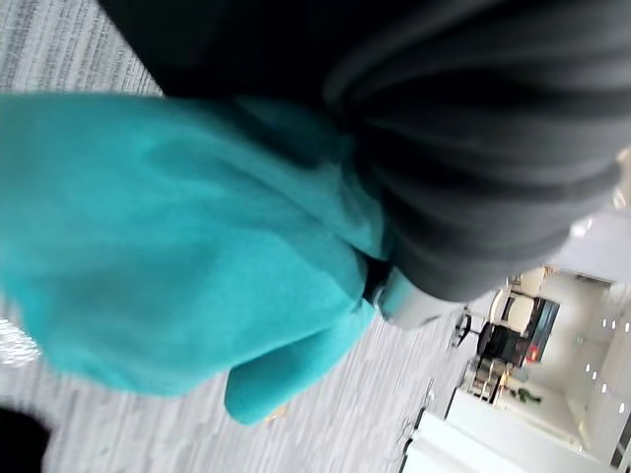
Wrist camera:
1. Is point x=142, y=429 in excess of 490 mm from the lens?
yep
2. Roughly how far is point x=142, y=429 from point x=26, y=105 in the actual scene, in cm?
They're about 107.5 cm apart.
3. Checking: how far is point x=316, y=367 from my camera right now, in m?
It's 0.105 m away.
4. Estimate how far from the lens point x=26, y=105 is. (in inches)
Looks like 2.8 in.
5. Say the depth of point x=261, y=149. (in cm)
Around 7.4 cm.
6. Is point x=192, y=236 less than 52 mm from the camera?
nope
